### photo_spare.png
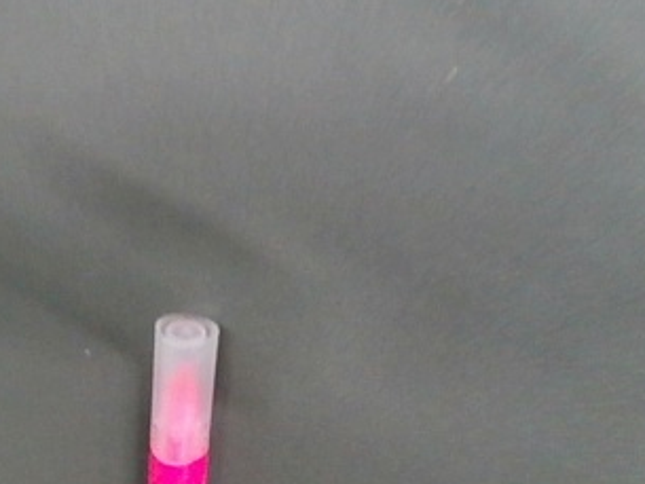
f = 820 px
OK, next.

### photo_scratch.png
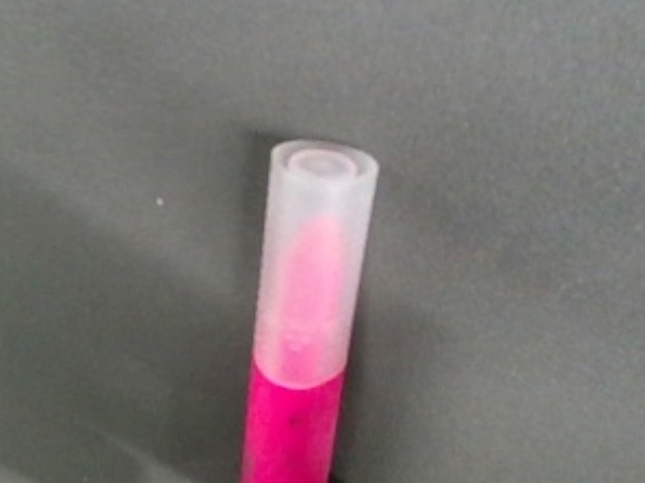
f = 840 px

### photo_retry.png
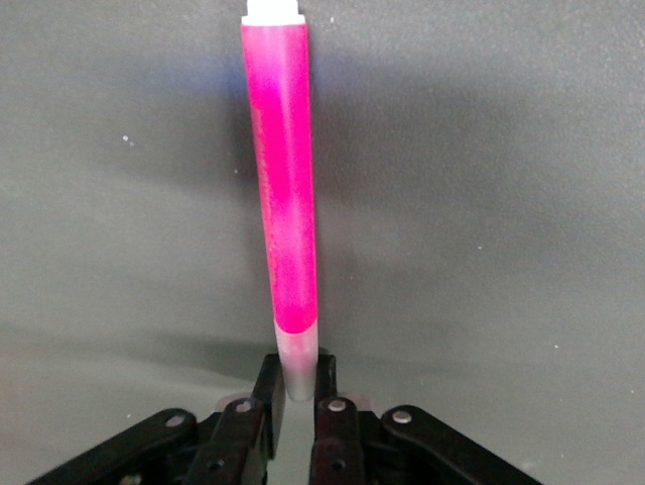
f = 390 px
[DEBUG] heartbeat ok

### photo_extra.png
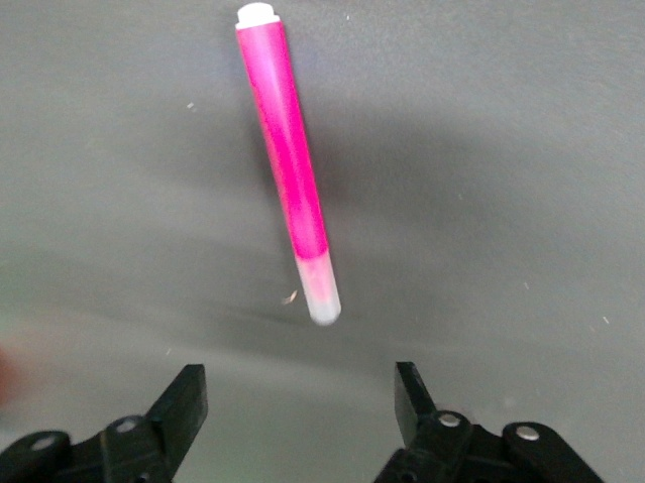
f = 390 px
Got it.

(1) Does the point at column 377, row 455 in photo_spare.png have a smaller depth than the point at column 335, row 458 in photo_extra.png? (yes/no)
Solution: Yes
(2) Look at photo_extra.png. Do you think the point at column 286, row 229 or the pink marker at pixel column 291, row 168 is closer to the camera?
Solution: The pink marker at pixel column 291, row 168
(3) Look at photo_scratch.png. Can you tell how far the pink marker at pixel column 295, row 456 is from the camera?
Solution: 5.5 inches
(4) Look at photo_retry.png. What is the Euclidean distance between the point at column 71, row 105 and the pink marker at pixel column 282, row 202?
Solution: 2.6 inches
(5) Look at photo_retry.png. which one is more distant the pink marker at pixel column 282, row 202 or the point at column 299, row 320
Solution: The point at column 299, row 320
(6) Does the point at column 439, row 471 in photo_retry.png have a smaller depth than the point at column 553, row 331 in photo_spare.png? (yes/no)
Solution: Yes
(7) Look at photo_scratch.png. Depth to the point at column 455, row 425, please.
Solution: 5.8 inches
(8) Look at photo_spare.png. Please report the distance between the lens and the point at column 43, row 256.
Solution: 7.7 inches
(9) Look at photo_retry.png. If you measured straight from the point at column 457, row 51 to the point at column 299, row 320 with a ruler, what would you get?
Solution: 3.6 inches
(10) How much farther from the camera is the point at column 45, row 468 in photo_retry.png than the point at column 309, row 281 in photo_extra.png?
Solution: 1.1 inches
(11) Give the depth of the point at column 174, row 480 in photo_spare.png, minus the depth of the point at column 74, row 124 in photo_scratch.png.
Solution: 3.0 inches
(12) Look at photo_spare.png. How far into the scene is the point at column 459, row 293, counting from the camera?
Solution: 7.8 inches
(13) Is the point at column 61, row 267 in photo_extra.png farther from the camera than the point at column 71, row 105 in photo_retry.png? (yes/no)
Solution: Yes
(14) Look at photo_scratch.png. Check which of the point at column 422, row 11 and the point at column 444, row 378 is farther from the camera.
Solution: The point at column 444, row 378
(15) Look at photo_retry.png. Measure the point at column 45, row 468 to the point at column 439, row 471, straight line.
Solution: 8.6 inches
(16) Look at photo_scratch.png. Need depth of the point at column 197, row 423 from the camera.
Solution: 6.1 inches
